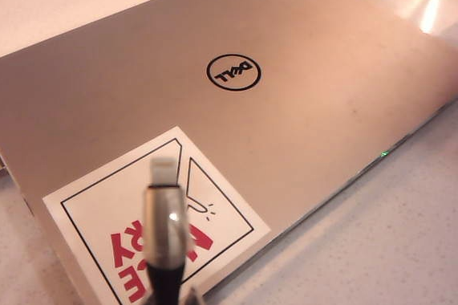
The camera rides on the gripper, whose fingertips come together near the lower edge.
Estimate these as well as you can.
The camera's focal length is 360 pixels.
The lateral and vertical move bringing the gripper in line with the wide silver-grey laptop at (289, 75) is 6.7 centimetres to the right and 0.1 centimetres up.
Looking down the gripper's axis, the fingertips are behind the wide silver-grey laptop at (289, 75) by 20.0 centimetres.
